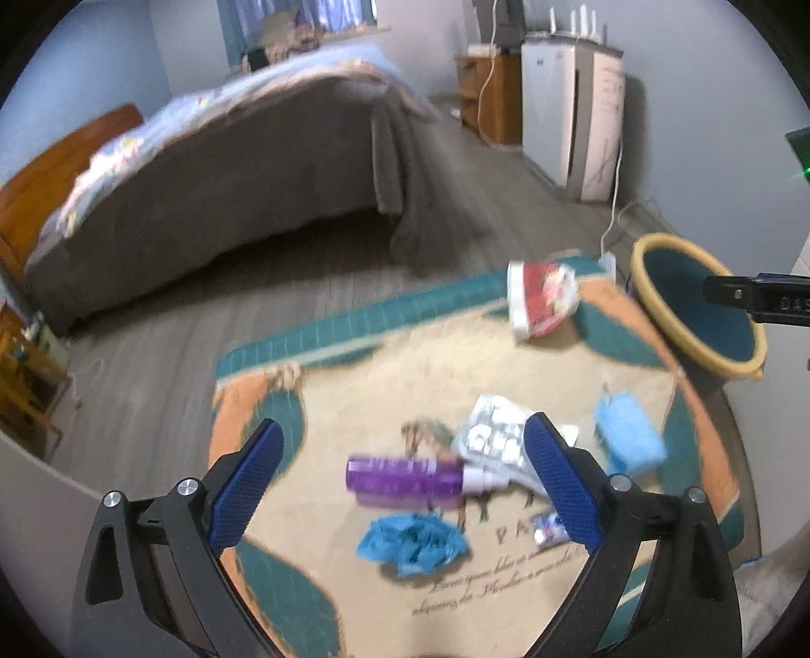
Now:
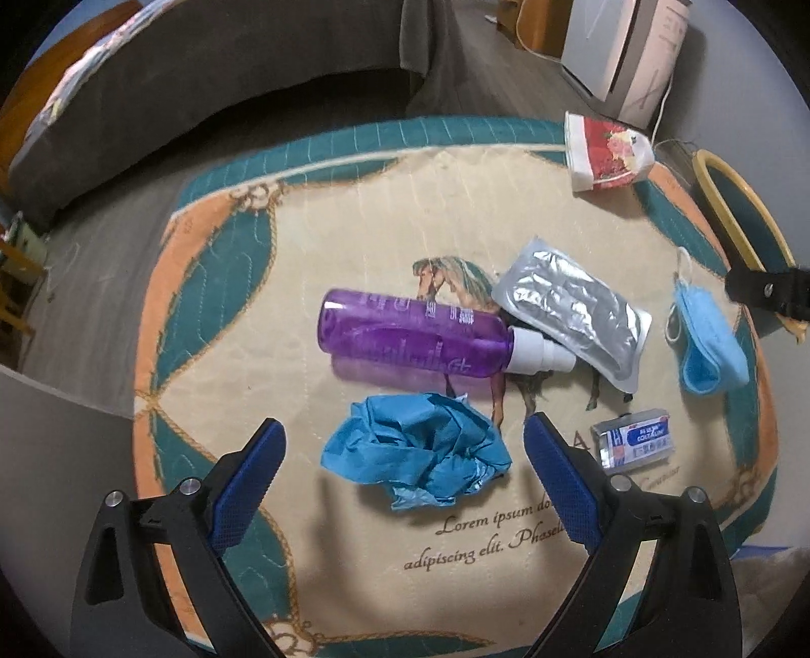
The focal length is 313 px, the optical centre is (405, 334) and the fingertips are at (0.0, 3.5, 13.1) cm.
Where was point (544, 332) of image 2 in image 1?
[485, 466]
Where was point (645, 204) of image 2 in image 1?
[579, 329]
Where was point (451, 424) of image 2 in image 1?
[426, 528]
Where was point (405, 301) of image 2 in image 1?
[395, 462]
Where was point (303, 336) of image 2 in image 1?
[335, 481]
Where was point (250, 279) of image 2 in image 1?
[292, 443]
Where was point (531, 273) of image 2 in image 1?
[478, 425]
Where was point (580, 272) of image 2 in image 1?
[517, 412]
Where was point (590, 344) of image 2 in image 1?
[517, 469]
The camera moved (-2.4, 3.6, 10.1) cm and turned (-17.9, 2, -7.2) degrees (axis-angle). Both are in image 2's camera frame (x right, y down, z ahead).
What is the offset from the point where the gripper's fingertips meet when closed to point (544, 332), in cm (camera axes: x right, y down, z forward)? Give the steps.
Match in image 1: (485, 466)
Lens distortion: small
With the camera's turn undone = (485, 466) rotated by (17.9, -2, 7.2) degrees = (458, 368)
Parallax in x = 458 - 544 = -86 px
Pixels from centre = 458 - 405 = 53 px
Depth = (focal length · move right - pixels from centre · move ahead) / parallax = (313 · (-2.4) - 53 · 10.1) / (-86) = (-751.2 - 535.3) / (-86) = -1286.5 / (-86) = 15.0 cm
Right of the camera ≈ 7.2 cm
Down from the camera ≈ -0.1 cm
Offset = (right, down, depth) - fingertips = (7.2, -0.1, 15.0) - (0.0, 3.5, 13.1) = (7.2, -3.6, 1.9) cm
Between the fingers? no
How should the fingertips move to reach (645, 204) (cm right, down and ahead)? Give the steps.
Match in image 1: (579, 329)
Lens distortion: too large to triangulate
Depth by eye ≈ 19.2 cm
Right of the camera ≈ 20.6 cm
Down from the camera ≈ -11.2 cm
Offset = (right, down, depth) - fingertips = (20.6, -11.2, 19.2) - (0.0, 3.5, 13.1) = (20.6, -14.7, 6.1) cm
Between the fingers? no
